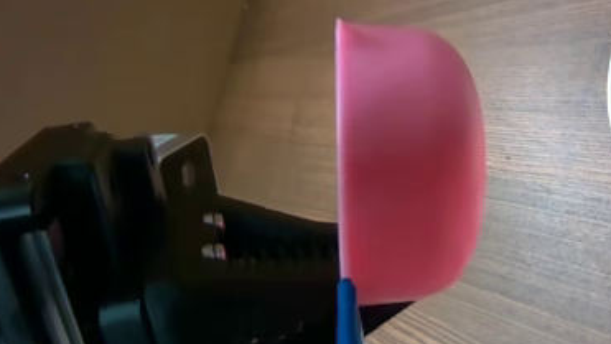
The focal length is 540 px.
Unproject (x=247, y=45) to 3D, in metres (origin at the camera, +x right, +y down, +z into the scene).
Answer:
(-0.084, -0.192, 0.838)

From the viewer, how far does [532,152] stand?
365mm

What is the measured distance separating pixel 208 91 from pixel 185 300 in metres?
0.78

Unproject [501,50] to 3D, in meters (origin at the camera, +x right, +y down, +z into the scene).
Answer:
(0.156, -0.097, 0.414)

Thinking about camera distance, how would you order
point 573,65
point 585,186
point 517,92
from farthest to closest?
1. point 517,92
2. point 573,65
3. point 585,186

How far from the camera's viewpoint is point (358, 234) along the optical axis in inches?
4.31

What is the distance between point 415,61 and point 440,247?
40mm

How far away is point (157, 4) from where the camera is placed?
81.4 cm

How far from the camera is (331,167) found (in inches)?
22.43

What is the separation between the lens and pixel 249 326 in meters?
0.12

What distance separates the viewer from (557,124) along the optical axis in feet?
1.16

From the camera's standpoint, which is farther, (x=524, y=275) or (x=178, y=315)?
(x=524, y=275)

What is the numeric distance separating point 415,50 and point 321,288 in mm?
62

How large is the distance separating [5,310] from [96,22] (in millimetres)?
747

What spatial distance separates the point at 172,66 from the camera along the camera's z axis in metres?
0.84

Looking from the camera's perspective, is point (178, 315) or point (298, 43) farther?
point (298, 43)

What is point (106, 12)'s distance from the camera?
2.576 ft

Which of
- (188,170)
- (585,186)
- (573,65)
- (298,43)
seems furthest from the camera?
(298,43)

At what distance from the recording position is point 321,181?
1.895 ft

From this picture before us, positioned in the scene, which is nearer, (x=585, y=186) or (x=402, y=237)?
(x=402, y=237)

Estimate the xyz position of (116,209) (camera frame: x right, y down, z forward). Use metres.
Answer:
(-0.046, 0.010, 0.136)

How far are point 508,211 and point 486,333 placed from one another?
3.46 inches

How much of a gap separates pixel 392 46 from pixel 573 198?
0.874 feet
